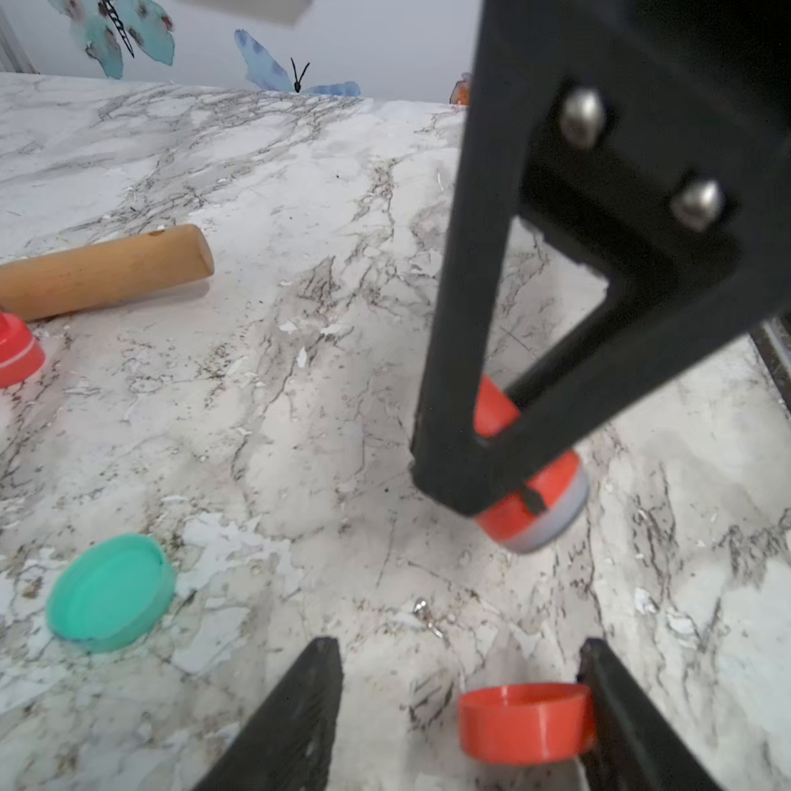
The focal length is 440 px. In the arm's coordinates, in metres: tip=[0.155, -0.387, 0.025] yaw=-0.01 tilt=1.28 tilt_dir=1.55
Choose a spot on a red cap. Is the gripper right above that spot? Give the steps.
Red cap: at (525, 722)
Where the gripper would land: (450, 682)
Gap right in the picture: about 0.011 m
Gap up in the picture: about -0.015 m
Picture right, in the arm's axes = (cos(yaw), sin(yaw)) = (cos(-0.01), sin(-0.01)) = (1.000, -0.010)
Picture up, in the arm's axes = (-sin(yaw), cos(yaw)) = (0.010, 1.000)
Move = gap right * picture right + gap up * picture up = 0.011 * (1.000, -0.010) + (-0.015) * (0.010, 1.000) = (0.011, -0.015) m
Target = tip + move = (0.155, -0.387) + (0.011, -0.015) = (0.166, -0.402) m
Distance to move = sqrt(0.011^2 + (-0.015)^2) = 0.019 m
Lined up (within 0.02 m)? 0.019 < 0.02, so yes
